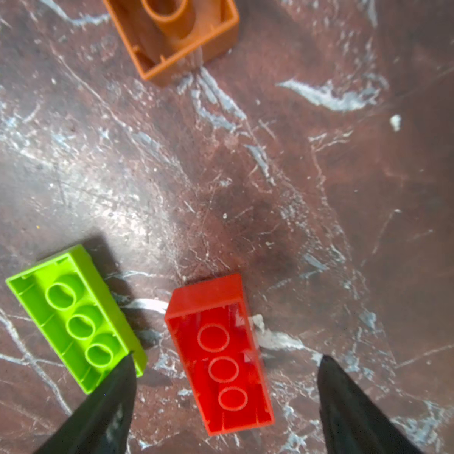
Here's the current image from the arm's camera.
Is the target, the lime oblong brick at (76,314), left or right of where the fingers are? Tell me briefly.
left
How far are the gripper fingertips from the red oblong brick at (217,345)? Tell me briefly.
Roughly 0.5 in.
Along the approach direction, how far is the lime oblong brick at (76,314) past the fingertips? Tell me briefly.
0.9 in or so.
